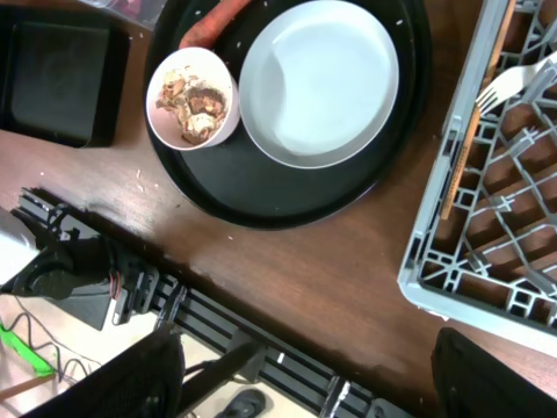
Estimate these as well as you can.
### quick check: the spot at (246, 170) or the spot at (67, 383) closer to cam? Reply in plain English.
That would be the spot at (246, 170).

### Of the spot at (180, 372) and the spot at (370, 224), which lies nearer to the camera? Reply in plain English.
That's the spot at (180, 372).

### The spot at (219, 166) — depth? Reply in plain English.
Its depth is about 48.4 cm.

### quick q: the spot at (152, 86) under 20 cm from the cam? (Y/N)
N.

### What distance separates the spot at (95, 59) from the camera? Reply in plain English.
Close to 57.0 cm.

